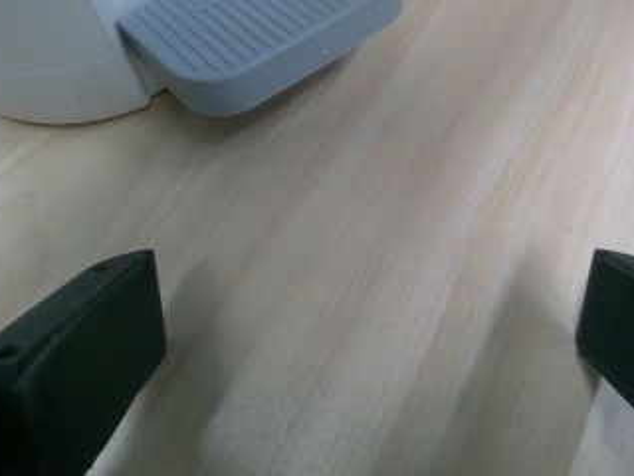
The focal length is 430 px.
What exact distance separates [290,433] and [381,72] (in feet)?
0.35

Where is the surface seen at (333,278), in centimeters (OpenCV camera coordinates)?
(0.4, 1.0, 10.5)

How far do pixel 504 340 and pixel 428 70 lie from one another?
8.7 centimetres

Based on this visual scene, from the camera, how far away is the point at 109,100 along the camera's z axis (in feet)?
0.39

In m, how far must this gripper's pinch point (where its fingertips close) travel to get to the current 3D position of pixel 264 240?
0.03

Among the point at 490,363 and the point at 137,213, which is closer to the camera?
the point at 490,363

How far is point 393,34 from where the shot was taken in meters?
0.14

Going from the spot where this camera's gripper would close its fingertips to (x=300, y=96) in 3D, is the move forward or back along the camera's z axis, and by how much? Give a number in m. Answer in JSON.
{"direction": "forward", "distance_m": 0.019}

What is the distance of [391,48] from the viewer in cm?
14.1

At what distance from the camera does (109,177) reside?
0.394ft

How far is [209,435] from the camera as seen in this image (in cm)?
8.9

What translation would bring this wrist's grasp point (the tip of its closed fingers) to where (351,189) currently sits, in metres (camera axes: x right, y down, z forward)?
(-0.003, -0.021, 0.003)

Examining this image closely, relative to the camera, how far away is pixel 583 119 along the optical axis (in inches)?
4.95

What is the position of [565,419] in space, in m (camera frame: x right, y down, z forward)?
(0.052, 0.038, 0.089)

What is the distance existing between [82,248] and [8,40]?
50 mm

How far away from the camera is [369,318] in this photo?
10.0 centimetres

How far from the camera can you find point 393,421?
3.52 inches

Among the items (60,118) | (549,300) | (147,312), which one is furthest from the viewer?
(60,118)

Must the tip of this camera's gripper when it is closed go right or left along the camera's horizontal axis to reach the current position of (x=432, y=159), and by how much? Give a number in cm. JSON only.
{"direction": "right", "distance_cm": 2.0}

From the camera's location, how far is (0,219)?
115 millimetres

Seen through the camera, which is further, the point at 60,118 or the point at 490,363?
the point at 60,118

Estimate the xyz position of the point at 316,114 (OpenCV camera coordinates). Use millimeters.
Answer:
(0, -37, 129)

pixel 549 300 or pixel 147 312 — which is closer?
pixel 147 312

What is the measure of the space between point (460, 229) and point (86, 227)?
97mm

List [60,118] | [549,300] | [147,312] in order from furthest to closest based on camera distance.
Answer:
[60,118] > [549,300] > [147,312]

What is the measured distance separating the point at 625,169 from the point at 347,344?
0.303 ft

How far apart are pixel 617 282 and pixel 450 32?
105 mm
